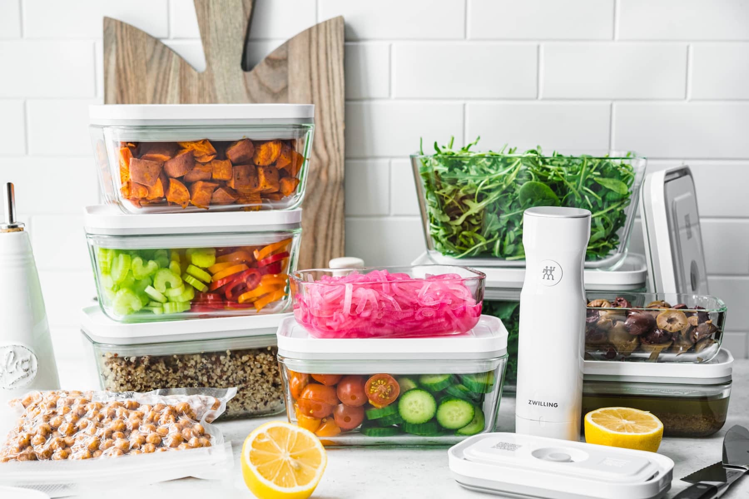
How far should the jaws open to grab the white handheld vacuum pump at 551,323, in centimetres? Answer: About 5.3 centimetres.
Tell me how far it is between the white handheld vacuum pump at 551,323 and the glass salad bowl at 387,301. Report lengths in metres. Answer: About 0.138 metres.
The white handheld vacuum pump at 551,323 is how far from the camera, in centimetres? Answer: About 87.2 centimetres.
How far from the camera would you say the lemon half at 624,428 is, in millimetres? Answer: About 874 millimetres.
